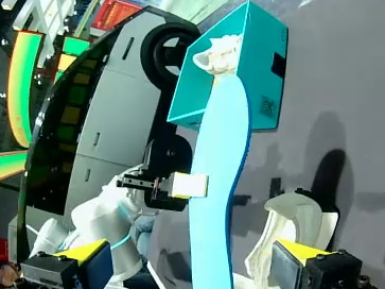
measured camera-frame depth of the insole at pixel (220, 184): 201 mm
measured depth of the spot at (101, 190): 2443 mm
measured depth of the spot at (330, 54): 381 mm
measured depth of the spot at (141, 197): 360 mm
